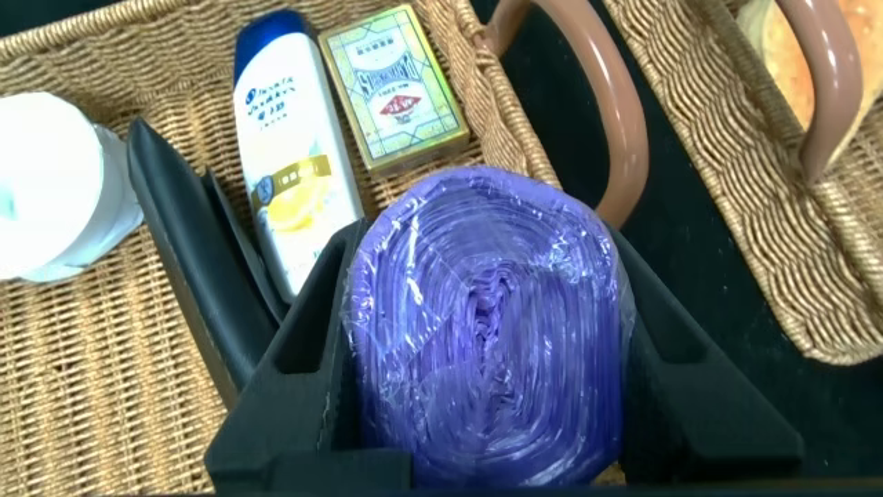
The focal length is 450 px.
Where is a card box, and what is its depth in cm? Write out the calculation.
Location: (393, 86)
Endpoints: (345, 108), (441, 71)
Apparent size = sqrt((441 - 345)^2 + (108 - 71)^2) = 103 px
Real size: about 6.2 cm
Distance = focal length * real size / apparent size = 450 * 6.2 / 103 = 27.1 cm
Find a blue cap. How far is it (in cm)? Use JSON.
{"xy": [271, 35], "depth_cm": 25.8}
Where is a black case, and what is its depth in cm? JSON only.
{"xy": [192, 236], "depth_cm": 19.7}
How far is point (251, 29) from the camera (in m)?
0.263
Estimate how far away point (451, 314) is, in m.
0.075
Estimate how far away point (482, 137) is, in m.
0.259
